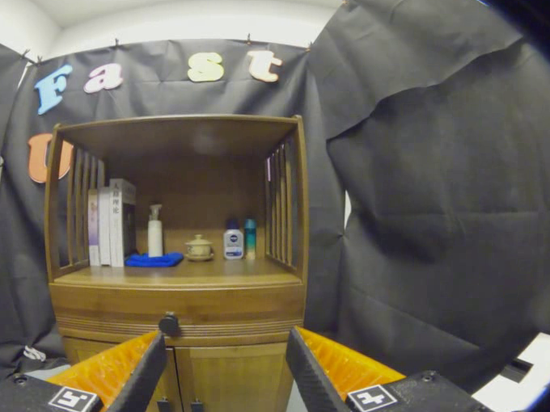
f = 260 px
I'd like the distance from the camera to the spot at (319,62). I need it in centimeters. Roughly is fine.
The depth is 121 cm.

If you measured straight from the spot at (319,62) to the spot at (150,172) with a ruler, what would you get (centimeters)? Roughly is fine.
About 112 cm apart.

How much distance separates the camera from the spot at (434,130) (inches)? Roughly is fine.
It's about 24 in away.

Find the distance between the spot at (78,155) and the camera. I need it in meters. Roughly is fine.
About 0.54 m from the camera.

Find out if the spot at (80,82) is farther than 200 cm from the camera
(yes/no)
No

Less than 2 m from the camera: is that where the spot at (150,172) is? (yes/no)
Yes

